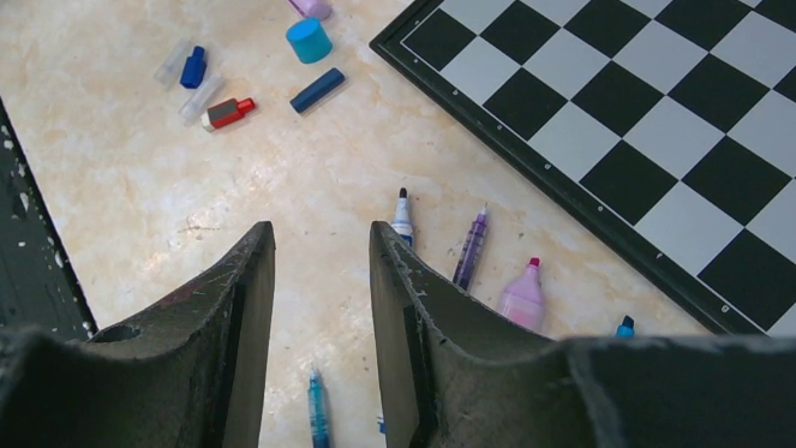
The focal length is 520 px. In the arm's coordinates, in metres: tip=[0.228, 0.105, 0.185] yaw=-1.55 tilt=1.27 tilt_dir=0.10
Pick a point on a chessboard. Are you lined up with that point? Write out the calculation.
Chessboard: at (623, 39)
Going straight down, the gripper lands at: (400, 309)
Error right in the image ~ 0.145 m
Error up in the image ~ 0.147 m
Image right, in the arm's axes = (cos(yaw), sin(yaw)) = (cos(-1.55), sin(-1.55)) = (0.021, -1.000)
Image up, in the arm's axes = (-sin(yaw), cos(yaw)) = (1.000, 0.021)
Move = error right * image right + error up * image up = 0.145 * (0.021, -1.000) + 0.147 * (1.000, 0.021) = (0.150, -0.142) m
Target = tip + move = (0.228, 0.105) + (0.150, -0.142) = (0.378, -0.037) m
Distance to move = sqrt(0.150**2 + (-0.142)**2) = 0.207 m
Lined up (within 0.02 m)? 0.207 >= 0.02, so no
